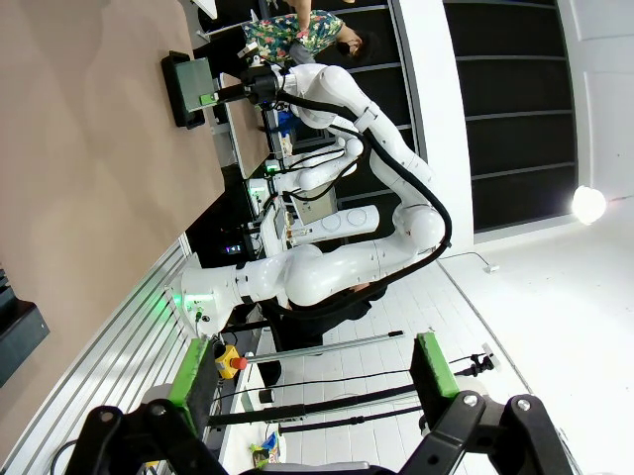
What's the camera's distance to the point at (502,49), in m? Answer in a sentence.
Seen from the camera, the point at (502,49) lies at a depth of 4.15 meters.

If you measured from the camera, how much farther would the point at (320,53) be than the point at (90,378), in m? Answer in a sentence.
With the point at (90,378) set to zero depth, the point at (320,53) sits at 3.78 meters.

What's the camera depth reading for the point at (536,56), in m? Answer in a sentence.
Looking through the camera, the point at (536,56) is about 4.17 meters away.

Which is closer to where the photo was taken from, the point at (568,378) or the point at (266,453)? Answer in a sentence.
In the comparison between the point at (568,378) and the point at (266,453), the closer to the camera is the point at (266,453).

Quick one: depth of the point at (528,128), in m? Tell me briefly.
The depth at the point at (528,128) is 4.56 meters.

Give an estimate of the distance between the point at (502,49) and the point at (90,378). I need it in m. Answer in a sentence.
The point at (90,378) lies at a distance from the point at (502,49) of about 5.66 meters.

